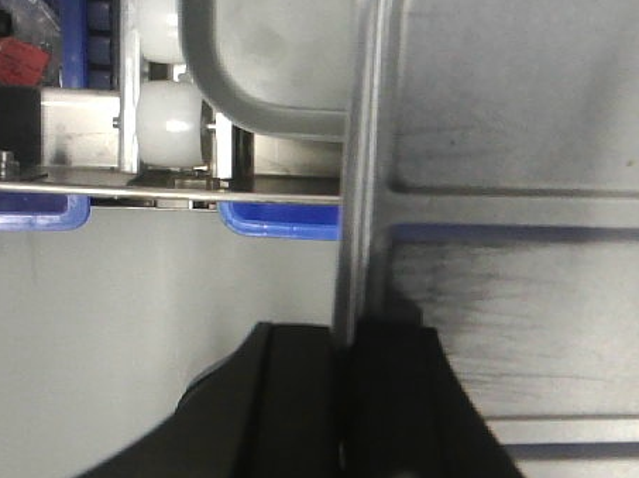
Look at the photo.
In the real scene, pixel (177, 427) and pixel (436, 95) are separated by 2.7 in, point to point.
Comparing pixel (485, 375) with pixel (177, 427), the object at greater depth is pixel (485, 375).
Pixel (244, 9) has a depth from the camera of 9.3 in.
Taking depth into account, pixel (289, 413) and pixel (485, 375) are 2.3 in apart.
